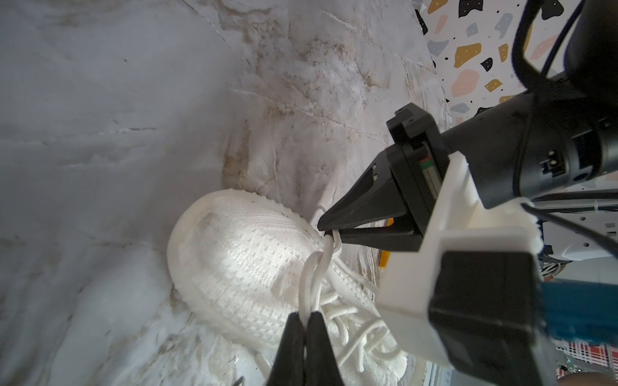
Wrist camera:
The distance from the camera to the spot at [75, 300] is 104 millimetres.
The distance from the camera to the spot at [218, 161] is 153 millimetres.
The distance from the camera to the spot at [94, 237] is 110 millimetres.
The distance from the camera to the spot at [483, 43] is 457 millimetres.
The distance from the camera to the spot at [357, 232] is 161 millimetres.
The distance from the camera to the spot at [110, 166] is 116 millimetres.
